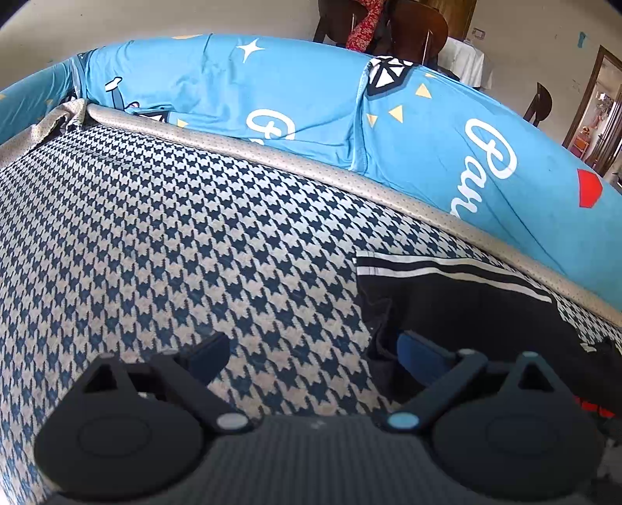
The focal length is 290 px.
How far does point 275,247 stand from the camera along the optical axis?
0.893ft

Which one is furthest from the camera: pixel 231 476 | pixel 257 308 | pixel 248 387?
pixel 257 308

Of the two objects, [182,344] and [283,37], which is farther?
[283,37]

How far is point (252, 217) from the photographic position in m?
0.29

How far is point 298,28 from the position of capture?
1.22 meters

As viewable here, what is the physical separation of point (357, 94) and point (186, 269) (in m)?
0.28

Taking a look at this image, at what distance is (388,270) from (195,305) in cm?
17.5

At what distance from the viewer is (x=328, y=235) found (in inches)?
11.53

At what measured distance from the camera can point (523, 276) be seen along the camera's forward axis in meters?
0.31

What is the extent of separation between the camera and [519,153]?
0.28 metres

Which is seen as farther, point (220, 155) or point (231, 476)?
point (220, 155)

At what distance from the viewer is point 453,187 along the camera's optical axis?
0.33 meters

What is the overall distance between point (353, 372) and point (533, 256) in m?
0.32

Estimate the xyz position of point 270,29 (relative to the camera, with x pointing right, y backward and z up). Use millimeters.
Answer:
(-249, -1136, 1266)

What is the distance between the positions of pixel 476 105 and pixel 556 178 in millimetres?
146

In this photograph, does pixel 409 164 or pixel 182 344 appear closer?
pixel 182 344

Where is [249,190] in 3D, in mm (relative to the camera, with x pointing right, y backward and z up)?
(-79, -323, 90)

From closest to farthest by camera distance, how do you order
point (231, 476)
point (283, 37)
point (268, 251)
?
point (231, 476), point (268, 251), point (283, 37)

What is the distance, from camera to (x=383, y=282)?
10.12 inches

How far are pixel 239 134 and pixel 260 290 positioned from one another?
0.862ft

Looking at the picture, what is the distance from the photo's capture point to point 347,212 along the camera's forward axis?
0.32 metres

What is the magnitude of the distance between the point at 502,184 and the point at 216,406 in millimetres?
385

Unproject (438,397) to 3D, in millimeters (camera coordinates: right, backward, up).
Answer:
(32, -67, -34)
